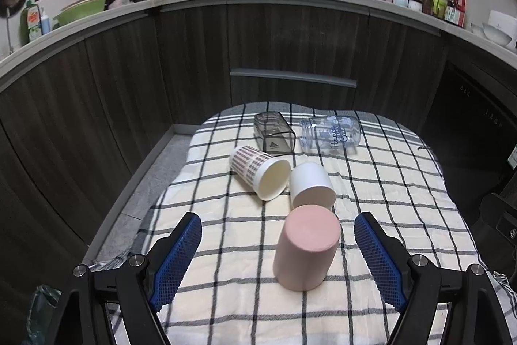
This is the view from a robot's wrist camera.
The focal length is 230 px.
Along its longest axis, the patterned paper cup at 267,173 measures 10.3 centimeters.
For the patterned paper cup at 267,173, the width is 5.8 centimeters.
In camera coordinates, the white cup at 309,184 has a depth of 31.5 centimeters.
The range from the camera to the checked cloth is 21.1 centimeters.
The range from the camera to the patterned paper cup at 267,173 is 33.4 centimeters.
